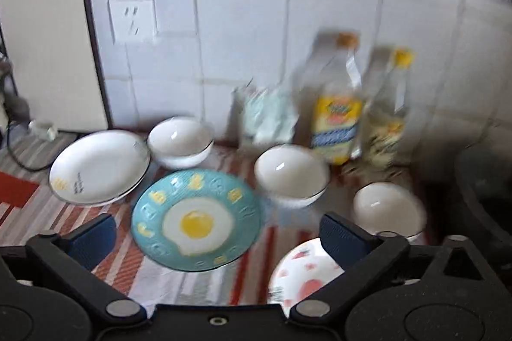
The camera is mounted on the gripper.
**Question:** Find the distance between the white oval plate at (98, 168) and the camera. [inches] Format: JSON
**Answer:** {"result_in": 23.2}

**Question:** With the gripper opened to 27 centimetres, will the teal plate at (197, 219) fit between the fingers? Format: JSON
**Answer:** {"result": true}

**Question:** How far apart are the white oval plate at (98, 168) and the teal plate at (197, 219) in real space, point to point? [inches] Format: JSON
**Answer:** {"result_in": 9.1}

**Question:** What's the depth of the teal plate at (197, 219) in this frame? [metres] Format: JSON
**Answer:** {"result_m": 0.491}

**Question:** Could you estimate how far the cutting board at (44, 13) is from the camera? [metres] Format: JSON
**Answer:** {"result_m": 0.532}

